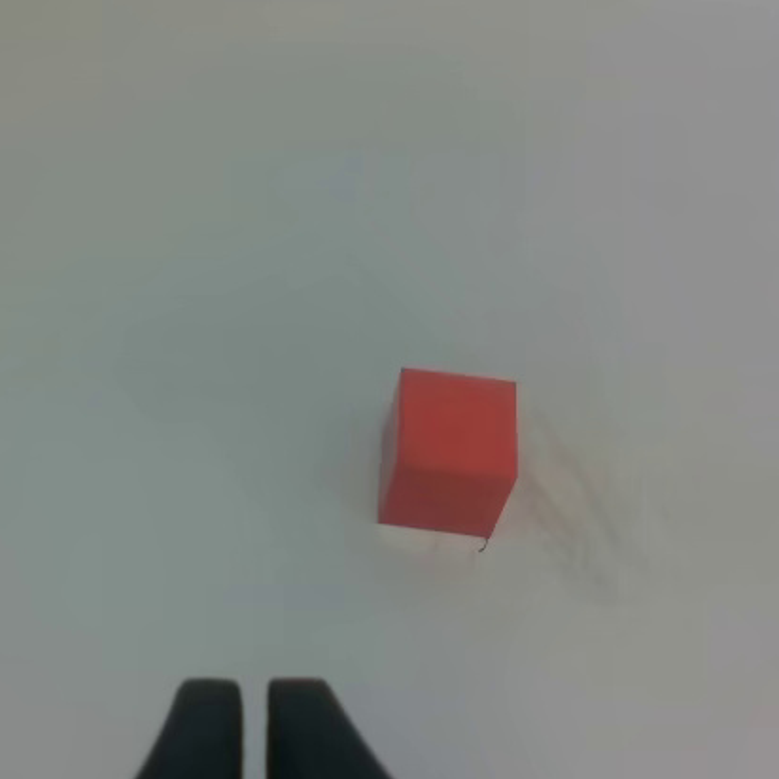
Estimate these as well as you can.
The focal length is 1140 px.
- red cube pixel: (449, 454)
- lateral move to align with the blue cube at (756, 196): No blue cube visible.
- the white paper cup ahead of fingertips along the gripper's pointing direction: No white paper cup in view.
